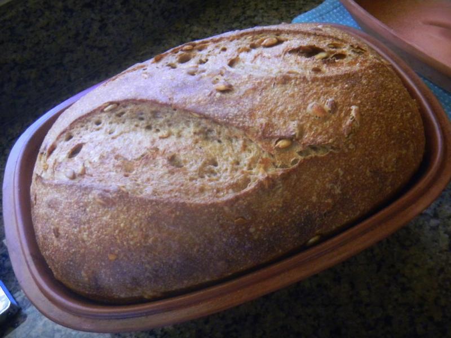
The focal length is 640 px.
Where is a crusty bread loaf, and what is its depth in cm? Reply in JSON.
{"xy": [220, 159], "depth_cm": 46.6}
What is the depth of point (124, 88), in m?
0.496
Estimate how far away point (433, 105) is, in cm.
50.0
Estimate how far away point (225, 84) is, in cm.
47.6
